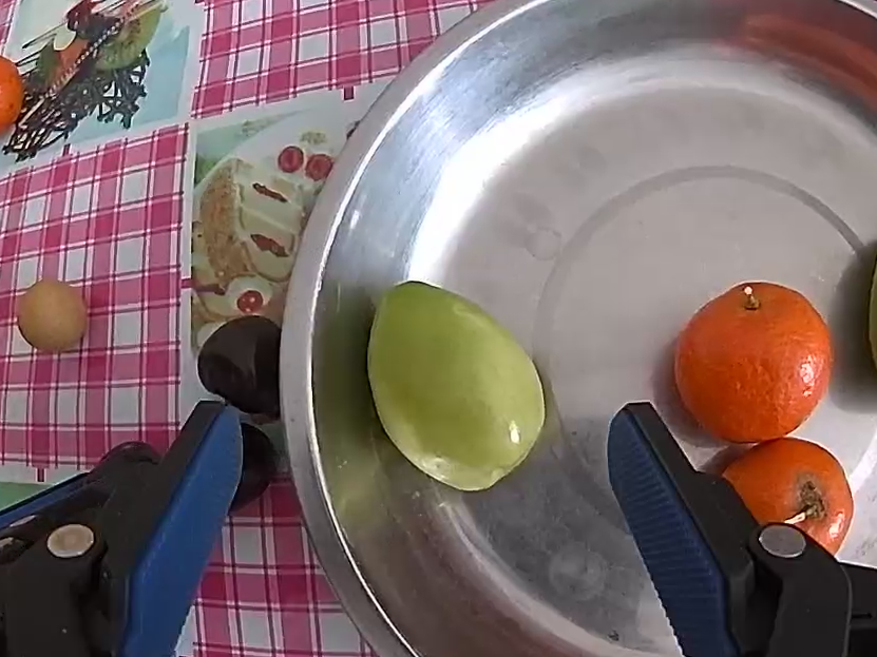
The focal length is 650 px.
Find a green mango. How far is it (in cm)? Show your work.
Pixel: (460, 398)
Opposite edges: (375, 313), (522, 460)
Size in the image = √((522 − 375)² + (460 − 313)²) = 208 px
Real size ≈ 5.1 cm
Depth = focal length × real size ÷ size in the image = 650 × 5.1 ÷ 208 = 15.9 cm
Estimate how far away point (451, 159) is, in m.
0.19
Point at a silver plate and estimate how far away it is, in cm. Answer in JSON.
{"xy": [624, 141], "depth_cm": 19.3}
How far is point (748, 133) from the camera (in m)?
0.19
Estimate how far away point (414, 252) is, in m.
0.19
